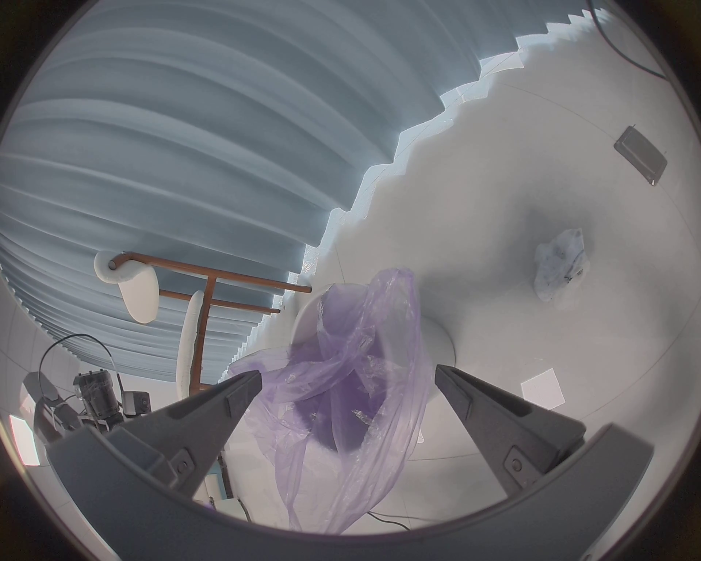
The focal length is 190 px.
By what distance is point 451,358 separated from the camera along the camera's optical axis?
30.8 cm

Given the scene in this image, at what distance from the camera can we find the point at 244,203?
53.0 centimetres

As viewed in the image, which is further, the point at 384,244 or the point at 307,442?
the point at 384,244

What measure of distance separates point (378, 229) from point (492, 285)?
14.07 inches

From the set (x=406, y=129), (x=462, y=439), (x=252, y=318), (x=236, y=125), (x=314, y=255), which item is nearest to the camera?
(x=462, y=439)

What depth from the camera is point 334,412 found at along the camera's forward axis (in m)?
0.18

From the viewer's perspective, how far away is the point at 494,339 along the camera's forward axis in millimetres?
274

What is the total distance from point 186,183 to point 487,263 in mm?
781

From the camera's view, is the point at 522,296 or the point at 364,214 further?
the point at 364,214

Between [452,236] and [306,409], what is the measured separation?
0.43 metres

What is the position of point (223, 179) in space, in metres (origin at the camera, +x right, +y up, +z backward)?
(-0.381, 0.305, -0.463)

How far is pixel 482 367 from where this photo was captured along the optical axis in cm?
27.7

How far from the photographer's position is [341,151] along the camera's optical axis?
21.28 inches

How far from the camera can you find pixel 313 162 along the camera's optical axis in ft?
1.69

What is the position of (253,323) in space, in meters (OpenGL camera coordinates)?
(-0.633, -0.287, -1.149)

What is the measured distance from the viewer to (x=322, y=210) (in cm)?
71.2

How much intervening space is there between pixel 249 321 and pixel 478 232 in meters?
1.24

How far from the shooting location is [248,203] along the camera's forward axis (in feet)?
1.77

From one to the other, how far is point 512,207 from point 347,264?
1.571 feet

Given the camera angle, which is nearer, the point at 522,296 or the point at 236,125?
the point at 522,296

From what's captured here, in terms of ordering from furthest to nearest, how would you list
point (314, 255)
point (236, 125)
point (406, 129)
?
point (314, 255), point (406, 129), point (236, 125)

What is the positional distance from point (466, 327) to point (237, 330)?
4.459ft

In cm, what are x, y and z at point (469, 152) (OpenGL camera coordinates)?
(30.3, 32.1, -36.9)
